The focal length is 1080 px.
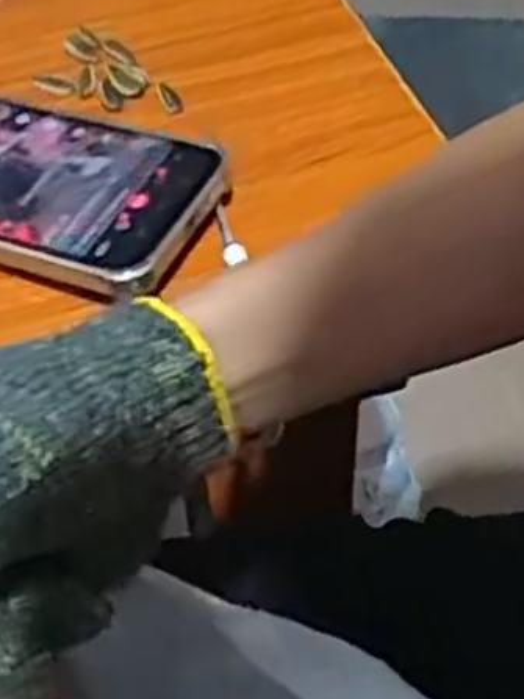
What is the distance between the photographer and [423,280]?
1.078 ft

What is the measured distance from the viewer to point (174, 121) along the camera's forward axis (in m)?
0.47

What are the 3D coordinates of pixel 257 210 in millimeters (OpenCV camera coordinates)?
(-2, -56, 446)

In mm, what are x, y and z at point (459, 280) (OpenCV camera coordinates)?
(60, -21, 333)

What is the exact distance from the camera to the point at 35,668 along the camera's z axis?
0.26m

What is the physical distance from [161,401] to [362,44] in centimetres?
28.0

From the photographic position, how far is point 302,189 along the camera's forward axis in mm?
449

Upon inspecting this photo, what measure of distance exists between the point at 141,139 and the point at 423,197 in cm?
15.0

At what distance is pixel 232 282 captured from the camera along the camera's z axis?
30.6 cm

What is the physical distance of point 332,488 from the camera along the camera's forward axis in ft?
1.63

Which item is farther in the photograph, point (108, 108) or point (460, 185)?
point (108, 108)

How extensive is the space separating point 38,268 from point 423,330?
0.477 ft

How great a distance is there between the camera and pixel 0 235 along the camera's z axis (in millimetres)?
399

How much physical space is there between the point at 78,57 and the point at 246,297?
24.4 cm

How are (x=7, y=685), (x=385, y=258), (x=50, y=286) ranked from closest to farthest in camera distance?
(x=7, y=685), (x=385, y=258), (x=50, y=286)

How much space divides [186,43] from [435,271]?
0.767 feet

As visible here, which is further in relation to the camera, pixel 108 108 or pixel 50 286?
pixel 108 108

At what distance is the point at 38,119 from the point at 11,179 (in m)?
0.04

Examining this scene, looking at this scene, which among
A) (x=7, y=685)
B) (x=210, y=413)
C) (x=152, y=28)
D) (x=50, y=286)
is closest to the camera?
(x=7, y=685)

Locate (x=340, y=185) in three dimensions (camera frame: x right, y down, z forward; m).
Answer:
(0.032, -0.067, 0.454)

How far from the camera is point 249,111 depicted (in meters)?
0.47

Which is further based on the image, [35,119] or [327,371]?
[35,119]

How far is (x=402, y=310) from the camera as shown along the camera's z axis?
328mm
